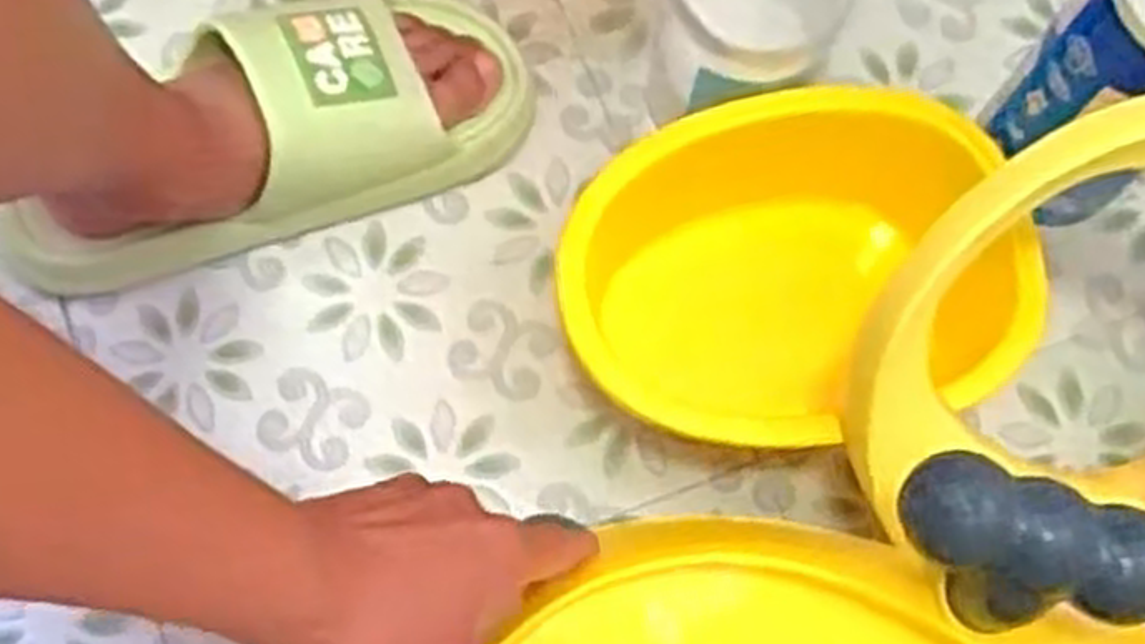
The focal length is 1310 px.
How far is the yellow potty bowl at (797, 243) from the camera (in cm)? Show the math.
Opposite edges: (553, 272), (1047, 272)
True span ≈ 23.5 cm
Span in the image = 1047 − 553 = 494 px
Distance from the camera = focal length × true span ÷ span in the image = 1310 × 23.5 ÷ 494 = 62.3 cm
